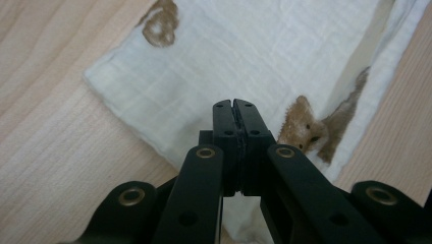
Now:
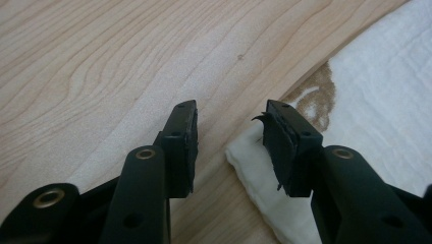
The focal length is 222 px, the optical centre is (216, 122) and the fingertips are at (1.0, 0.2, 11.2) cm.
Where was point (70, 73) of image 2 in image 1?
out of view
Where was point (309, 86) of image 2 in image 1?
[153, 9]
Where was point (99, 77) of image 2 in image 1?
out of view
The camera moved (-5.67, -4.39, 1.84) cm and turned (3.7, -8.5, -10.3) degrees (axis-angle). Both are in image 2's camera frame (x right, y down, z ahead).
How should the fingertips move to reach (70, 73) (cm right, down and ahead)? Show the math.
In image 1: out of view, so can't triangulate
Depth by eye ≈ 11.9 cm
Right of the camera = (x - centre x) × depth / focal length = (70 - 216) × 11.9 / 222 = -7.8 cm
Down from the camera = (y - centre y) × depth / focal length = (73 - 122) × 11.9 / 222 = -2.6 cm
Offset = (right, down, depth) - fingertips = (-7.8, -2.6, 11.9) - (1.0, 0.2, 11.2) = (-8.8, -2.8, 0.7) cm
Between the fingers? no
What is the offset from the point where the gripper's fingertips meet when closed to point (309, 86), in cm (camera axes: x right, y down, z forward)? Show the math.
In image 1: (153, 9)
Lens distortion: small
With the camera's turn undone = (153, 9) rotated by (-3.7, 8.5, 10.3) degrees = (207, 23)
Shift in x = 207 - 309 = -102 px
Pixels from centre = 207 - 216 = -9 px
Depth = (focal length × move right - pixels from centre × move ahead) / shift = (222 × (-5.67) - (-9) × 1.84) / (-102) = (-1258.74 - (-16.56)) / (-102) = -1242.18 / (-102) = 12.2 cm
Right of the camera = (x - centre x) × depth / focal length = (309 - 216) × 12.2 / 222 = 5.1 cm
Down from the camera = (y - centre y) × depth / focal length = (86 - 122) × 12.2 / 222 = -2.0 cm
Offset = (right, down, depth) - fingertips = (5.1, -2.0, 12.2) - (1.0, 0.2, 11.2) = (4.1, -2.2, 1.0) cm
Between the fingers? no
